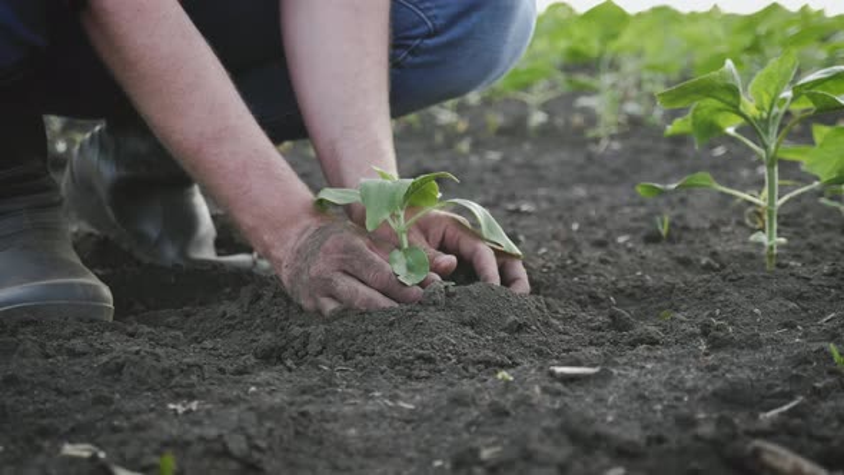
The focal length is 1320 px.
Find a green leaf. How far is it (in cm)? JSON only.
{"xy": [705, 89], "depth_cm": 132.3}
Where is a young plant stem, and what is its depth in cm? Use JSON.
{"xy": [771, 212], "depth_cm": 140.9}
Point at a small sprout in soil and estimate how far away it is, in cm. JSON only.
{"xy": [409, 211], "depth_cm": 131.2}
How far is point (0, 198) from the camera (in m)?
1.369
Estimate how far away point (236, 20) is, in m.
1.477
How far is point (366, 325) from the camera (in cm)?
121.5
